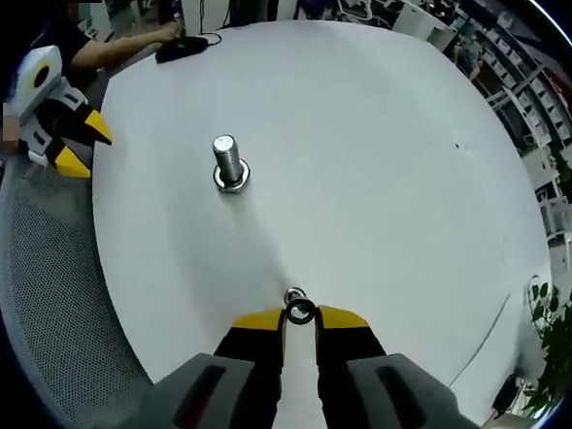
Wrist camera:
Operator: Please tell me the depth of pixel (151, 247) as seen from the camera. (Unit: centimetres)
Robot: 18.1 cm.
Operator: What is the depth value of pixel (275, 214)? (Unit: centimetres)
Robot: Depth: 20.5 cm.
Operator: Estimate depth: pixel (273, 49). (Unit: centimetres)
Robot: 30.1 cm.
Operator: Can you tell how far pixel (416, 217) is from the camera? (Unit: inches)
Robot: Roughly 8.7 in.
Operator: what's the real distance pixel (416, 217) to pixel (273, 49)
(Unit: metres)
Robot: The distance is about 0.385 m.
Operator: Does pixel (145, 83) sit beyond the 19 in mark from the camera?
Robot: No.
